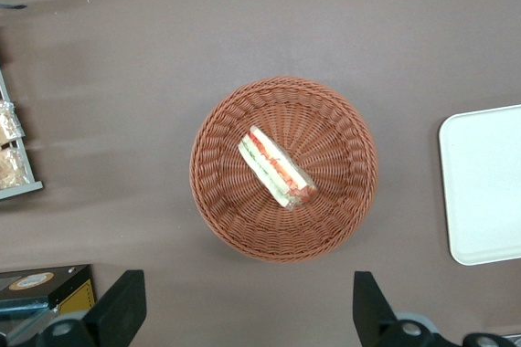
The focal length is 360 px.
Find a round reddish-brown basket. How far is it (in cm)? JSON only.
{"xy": [221, 204], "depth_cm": 59.5}
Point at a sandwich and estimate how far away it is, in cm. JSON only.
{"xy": [276, 168], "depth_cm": 50.8}
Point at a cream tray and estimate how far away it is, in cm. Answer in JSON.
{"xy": [505, 182], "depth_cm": 60.6}
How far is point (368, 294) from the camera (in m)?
0.124
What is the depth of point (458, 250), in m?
0.620
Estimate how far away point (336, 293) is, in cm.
63.5
